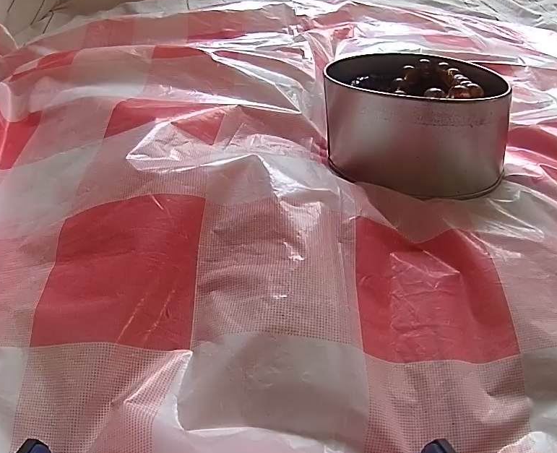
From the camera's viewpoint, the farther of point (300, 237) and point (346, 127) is point (346, 127).
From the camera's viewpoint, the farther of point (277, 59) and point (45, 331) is point (277, 59).
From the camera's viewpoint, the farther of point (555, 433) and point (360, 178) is point (360, 178).
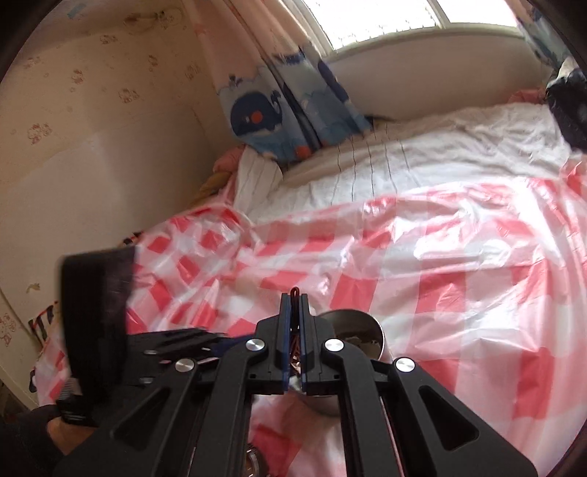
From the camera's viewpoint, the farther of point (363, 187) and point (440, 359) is point (363, 187).
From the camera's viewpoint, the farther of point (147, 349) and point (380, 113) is point (380, 113).
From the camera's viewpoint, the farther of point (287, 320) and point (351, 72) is point (351, 72).
